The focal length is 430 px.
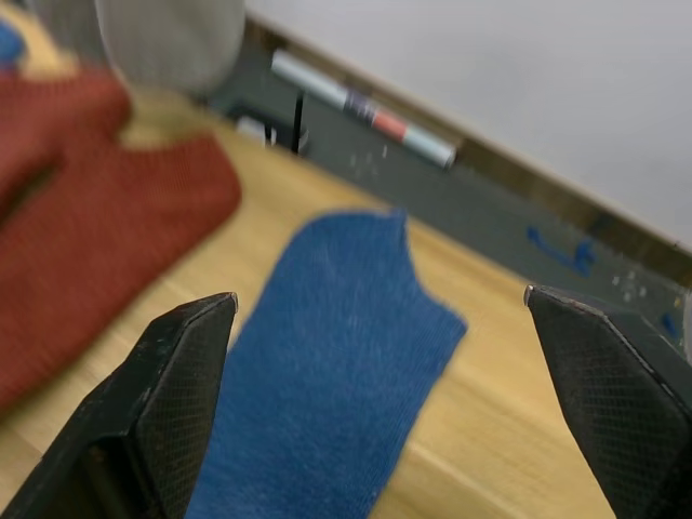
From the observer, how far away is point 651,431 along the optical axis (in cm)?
6.2

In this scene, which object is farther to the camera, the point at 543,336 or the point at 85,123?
the point at 85,123

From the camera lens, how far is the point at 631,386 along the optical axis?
66 millimetres

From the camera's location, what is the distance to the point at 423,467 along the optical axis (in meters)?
0.16

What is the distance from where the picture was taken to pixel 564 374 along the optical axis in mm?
88

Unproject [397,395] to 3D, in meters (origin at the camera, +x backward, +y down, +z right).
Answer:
(-0.175, 0.058, 0.022)

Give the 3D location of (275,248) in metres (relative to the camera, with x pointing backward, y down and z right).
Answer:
(-0.213, -0.004, -0.035)

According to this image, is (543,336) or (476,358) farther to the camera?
(476,358)

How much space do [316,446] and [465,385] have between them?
67 mm

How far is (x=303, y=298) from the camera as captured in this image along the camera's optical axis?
19.3 centimetres

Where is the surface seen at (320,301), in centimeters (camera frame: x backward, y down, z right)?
(-19.4, 2.1, -1.1)

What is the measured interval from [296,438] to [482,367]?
85mm

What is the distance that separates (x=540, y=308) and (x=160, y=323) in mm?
85

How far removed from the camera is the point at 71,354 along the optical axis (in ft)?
0.58

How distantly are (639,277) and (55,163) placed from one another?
120.0 centimetres

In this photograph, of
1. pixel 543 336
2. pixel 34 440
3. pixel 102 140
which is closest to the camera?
pixel 543 336

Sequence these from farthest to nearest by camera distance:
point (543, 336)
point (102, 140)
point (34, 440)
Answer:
point (102, 140), point (34, 440), point (543, 336)

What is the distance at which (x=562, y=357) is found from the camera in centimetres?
8.9

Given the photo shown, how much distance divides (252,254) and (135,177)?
78mm

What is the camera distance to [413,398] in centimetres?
17.5

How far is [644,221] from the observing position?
0.92 metres

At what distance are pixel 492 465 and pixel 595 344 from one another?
110mm
